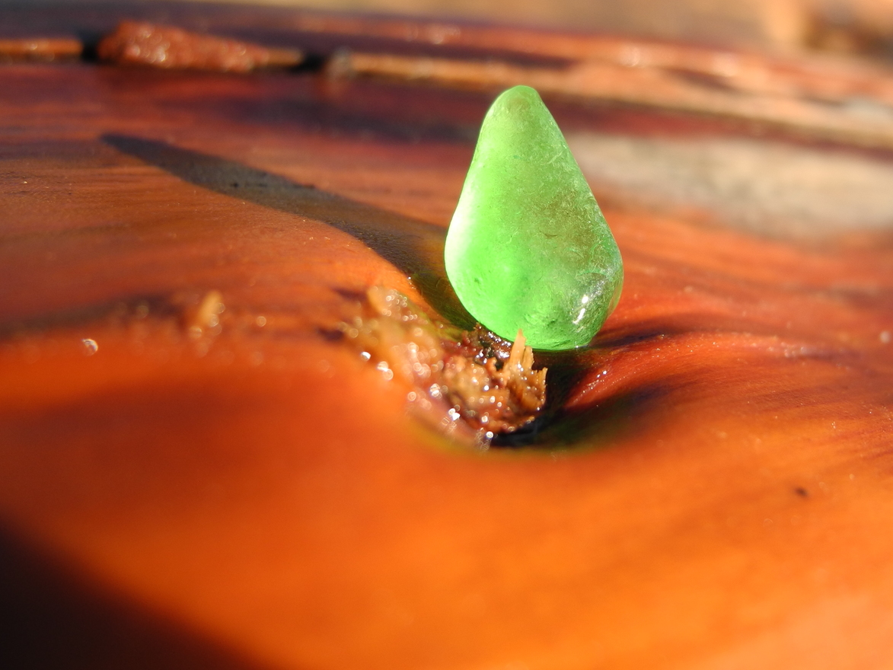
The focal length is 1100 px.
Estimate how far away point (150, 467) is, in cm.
5.5
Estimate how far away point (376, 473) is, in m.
0.058
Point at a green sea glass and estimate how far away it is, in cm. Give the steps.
Location: (531, 233)
Opposite edges: (505, 91), (553, 347)
Apparent size = √((553 − 505)² + (347 − 91)²) = 260 px
Physical size ≈ 1.8 cm
Depth = focal length × physical size / apparent size = 1100 × 1.8 / 260 = 7.6 cm
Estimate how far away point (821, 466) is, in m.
0.067
